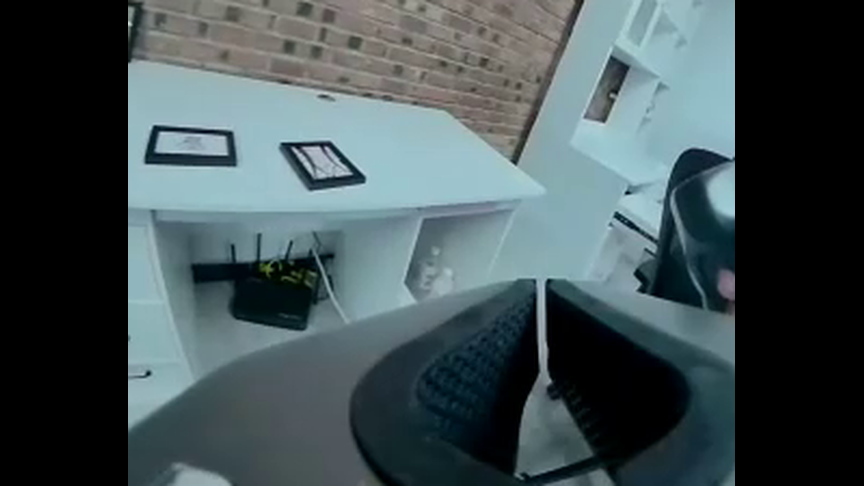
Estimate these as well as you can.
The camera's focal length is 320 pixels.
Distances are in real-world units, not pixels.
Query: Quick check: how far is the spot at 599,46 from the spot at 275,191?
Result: approx. 134.5 cm
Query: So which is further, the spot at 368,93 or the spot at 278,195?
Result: the spot at 368,93
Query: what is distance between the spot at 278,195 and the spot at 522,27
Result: approx. 119.6 cm
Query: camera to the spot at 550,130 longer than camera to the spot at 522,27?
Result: yes
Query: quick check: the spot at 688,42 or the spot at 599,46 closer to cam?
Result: the spot at 599,46
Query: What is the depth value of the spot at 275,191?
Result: approx. 54.5 cm
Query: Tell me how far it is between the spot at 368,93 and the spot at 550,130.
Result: approx. 85.3 cm
